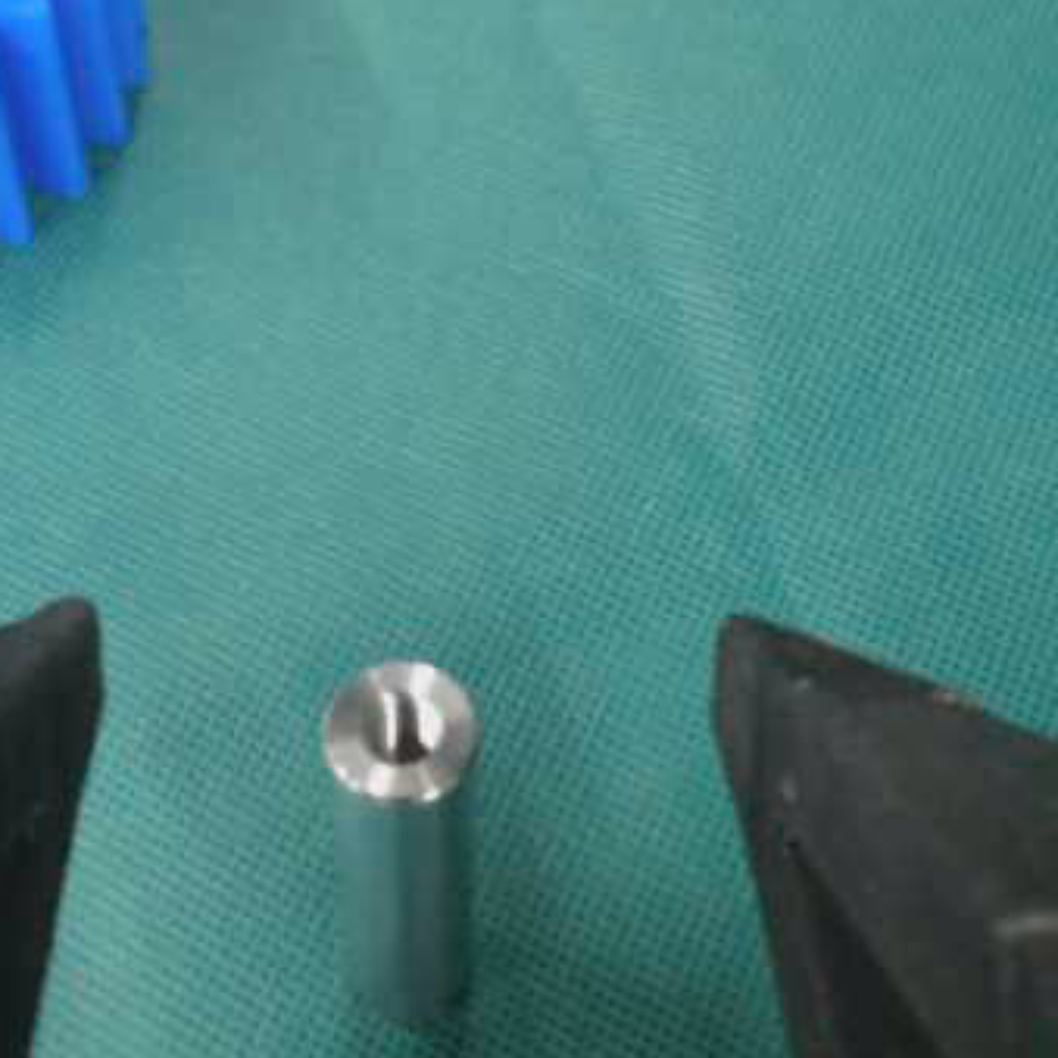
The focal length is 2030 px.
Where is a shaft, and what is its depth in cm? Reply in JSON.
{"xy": [397, 866], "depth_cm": 16.7}
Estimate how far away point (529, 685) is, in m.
0.207
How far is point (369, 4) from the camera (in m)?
0.258
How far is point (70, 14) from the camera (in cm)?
22.5
